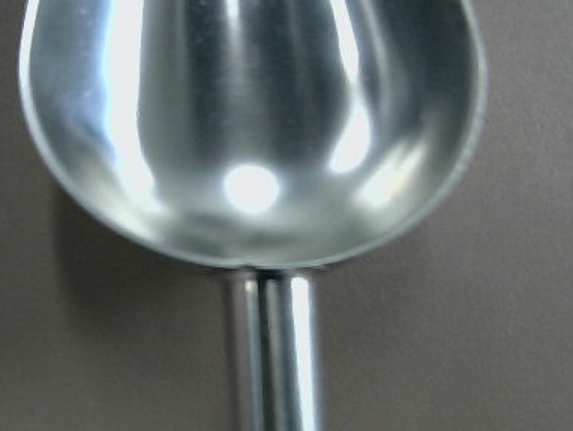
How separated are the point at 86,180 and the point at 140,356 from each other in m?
0.052

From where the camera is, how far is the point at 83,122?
0.513 ft

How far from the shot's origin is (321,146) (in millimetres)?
168

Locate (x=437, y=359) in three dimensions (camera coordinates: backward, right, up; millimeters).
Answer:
(-188, 39, -38)

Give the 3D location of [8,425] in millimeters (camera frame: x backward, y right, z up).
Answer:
(-176, -73, -55)

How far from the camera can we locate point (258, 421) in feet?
0.509

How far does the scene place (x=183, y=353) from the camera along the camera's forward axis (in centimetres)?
18.2

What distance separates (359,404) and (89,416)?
0.071 m

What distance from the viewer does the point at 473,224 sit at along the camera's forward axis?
0.192 meters

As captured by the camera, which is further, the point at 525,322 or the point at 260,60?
the point at 525,322

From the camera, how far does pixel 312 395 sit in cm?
16.8

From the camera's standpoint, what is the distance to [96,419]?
17.8 centimetres

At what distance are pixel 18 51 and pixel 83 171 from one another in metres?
0.055

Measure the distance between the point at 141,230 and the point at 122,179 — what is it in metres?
0.013

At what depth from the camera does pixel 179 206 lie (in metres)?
0.159

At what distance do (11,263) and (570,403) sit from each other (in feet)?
0.499

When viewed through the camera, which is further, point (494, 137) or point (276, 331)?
point (494, 137)

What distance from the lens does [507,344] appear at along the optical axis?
0.623ft

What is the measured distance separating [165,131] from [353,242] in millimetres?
51

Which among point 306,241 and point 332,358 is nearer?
point 306,241

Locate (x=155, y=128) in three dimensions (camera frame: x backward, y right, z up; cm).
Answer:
(-16.1, -3.1, 2.1)
